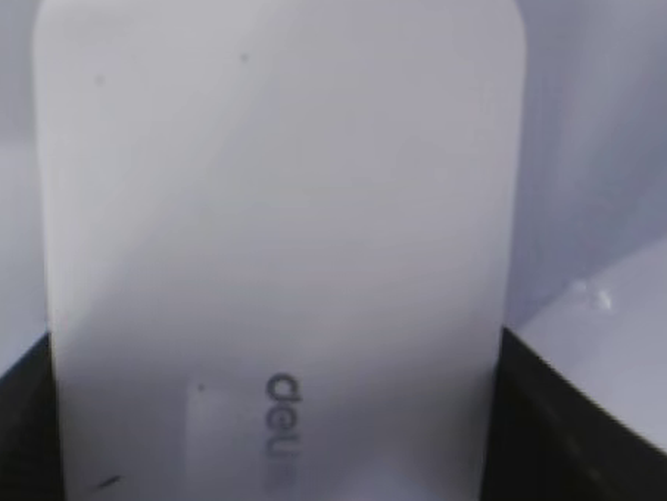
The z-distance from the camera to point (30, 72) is 11.2cm.
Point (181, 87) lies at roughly 8.6cm from the camera.
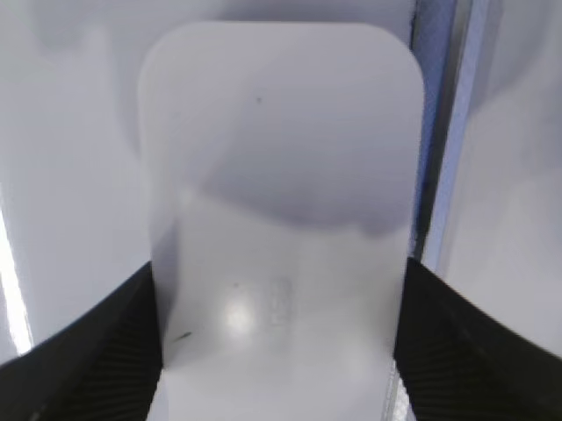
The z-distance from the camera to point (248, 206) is 9.4cm.
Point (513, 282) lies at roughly 15.7cm from the camera.
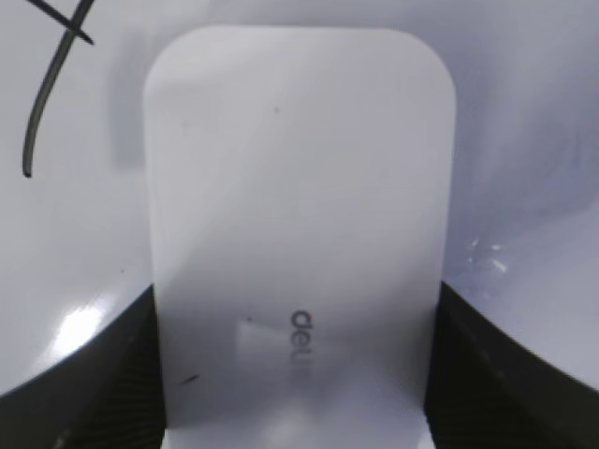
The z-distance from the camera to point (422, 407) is 10.8cm.
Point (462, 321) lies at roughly 9.2cm from the camera.
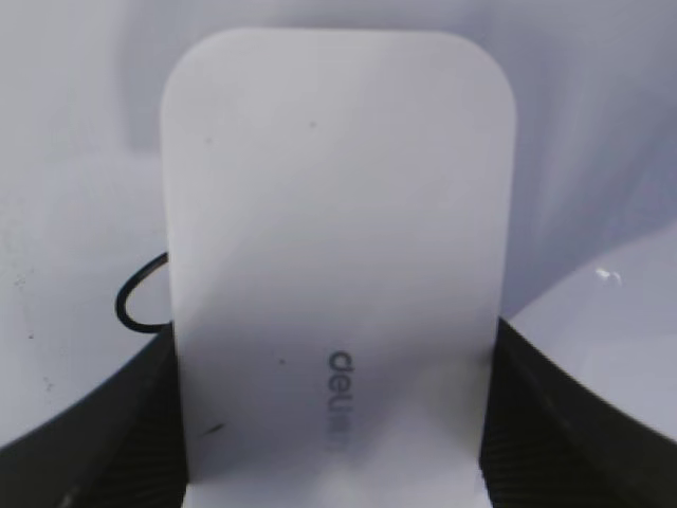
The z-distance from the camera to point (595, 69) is 11.3cm.
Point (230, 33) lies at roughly 8.5cm from the camera.
